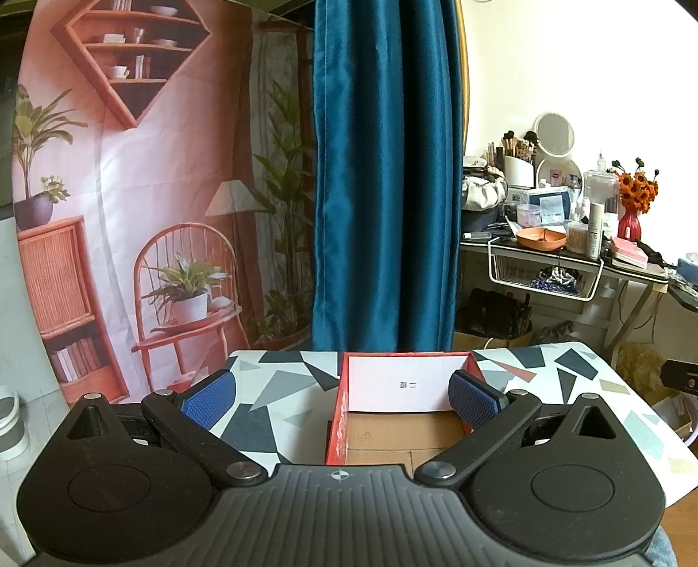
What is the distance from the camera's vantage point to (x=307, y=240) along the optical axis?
1504 mm

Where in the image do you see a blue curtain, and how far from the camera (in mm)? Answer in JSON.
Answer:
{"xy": [383, 173], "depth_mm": 670}

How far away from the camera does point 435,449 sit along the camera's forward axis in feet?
1.598

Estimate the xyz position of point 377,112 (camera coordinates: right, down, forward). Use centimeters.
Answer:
(6.1, -35.7, 62.2)

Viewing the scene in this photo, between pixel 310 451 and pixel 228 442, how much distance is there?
0.480 feet

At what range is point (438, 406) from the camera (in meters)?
0.561

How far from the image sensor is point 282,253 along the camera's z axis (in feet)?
4.523

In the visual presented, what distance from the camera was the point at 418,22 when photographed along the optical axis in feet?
2.051

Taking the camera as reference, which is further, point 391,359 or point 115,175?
point 115,175

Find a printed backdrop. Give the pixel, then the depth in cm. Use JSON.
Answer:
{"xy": [127, 195], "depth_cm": 79.6}

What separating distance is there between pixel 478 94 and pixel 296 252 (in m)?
1.075

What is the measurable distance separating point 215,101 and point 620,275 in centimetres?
138.7

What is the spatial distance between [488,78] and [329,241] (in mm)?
1096

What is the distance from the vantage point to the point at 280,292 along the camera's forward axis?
139.5 centimetres

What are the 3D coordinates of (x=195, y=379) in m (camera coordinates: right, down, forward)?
(-0.567, 0.351, 1.090)

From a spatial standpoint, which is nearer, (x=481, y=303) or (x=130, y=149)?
(x=130, y=149)

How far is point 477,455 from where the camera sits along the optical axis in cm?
6.2

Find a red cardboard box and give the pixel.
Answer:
[337,421]

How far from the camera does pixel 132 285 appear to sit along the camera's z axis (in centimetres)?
85.9

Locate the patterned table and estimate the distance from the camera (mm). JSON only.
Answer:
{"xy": [268, 394], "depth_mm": 644}

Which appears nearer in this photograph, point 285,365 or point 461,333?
point 285,365
